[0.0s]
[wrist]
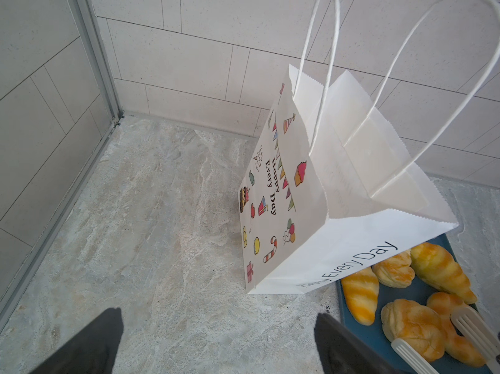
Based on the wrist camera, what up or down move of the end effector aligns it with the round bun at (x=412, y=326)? down 25.4 centimeters
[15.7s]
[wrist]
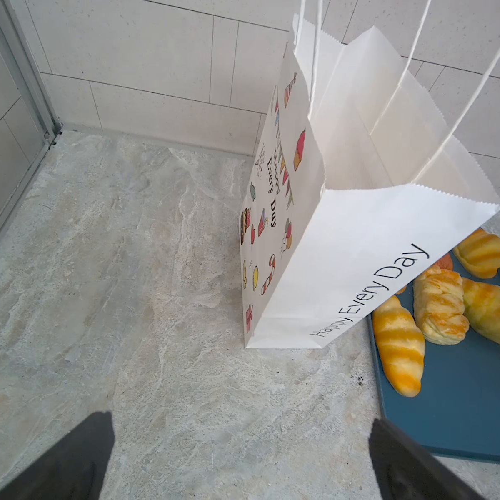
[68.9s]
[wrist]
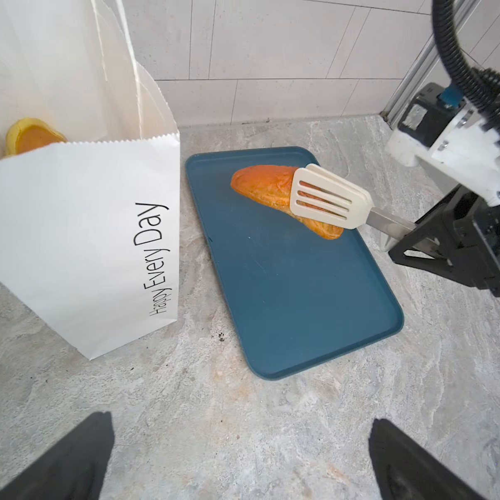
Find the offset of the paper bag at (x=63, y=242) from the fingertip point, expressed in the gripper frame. left 10.3 centimeters, up 2.5 centimeters, forward 9.3 centimeters
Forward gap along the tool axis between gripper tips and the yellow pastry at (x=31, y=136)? 23.5 centimeters
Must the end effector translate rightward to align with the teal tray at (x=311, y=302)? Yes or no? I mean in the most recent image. yes
